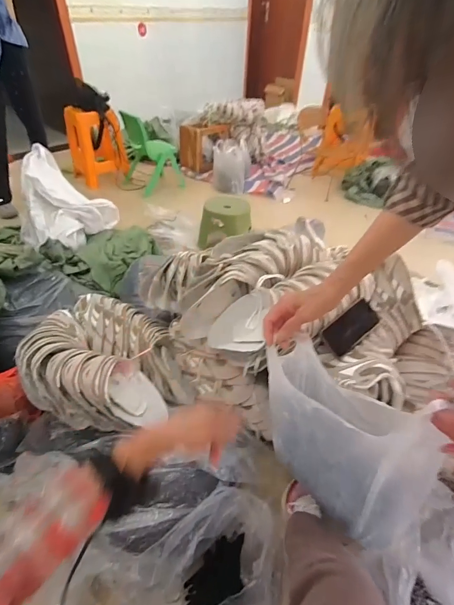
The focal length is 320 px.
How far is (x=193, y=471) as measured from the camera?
759 mm

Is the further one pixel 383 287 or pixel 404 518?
pixel 383 287

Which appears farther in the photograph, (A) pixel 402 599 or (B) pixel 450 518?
(B) pixel 450 518

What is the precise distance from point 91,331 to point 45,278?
1.677 ft

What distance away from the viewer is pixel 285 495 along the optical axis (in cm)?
86.9

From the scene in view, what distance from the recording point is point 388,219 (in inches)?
19.43

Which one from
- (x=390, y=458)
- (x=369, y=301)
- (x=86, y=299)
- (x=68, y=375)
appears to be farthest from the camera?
(x=86, y=299)

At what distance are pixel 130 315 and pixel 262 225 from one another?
193.3 cm

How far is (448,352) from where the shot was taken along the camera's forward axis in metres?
0.820

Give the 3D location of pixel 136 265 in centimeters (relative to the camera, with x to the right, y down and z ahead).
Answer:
(-42.3, -16.2, 150.4)

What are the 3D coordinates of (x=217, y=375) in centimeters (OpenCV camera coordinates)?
(-3.0, 21.0, 88.9)

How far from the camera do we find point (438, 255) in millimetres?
2181

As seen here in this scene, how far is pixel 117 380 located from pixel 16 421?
349 millimetres

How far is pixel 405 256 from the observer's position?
2.248 m

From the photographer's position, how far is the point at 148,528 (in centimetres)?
64.8

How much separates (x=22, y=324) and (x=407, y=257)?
7.445 ft

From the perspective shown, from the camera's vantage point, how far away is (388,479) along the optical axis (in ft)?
1.425

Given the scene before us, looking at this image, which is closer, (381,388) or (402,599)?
(402,599)

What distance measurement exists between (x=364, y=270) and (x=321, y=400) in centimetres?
26.5

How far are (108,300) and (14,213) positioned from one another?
1573 millimetres

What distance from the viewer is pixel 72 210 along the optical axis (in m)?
1.840

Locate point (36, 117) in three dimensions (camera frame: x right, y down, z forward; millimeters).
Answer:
(-1277, -1214, 2257)

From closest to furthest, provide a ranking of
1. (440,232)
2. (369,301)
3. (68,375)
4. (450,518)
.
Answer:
1. (450,518)
2. (68,375)
3. (369,301)
4. (440,232)
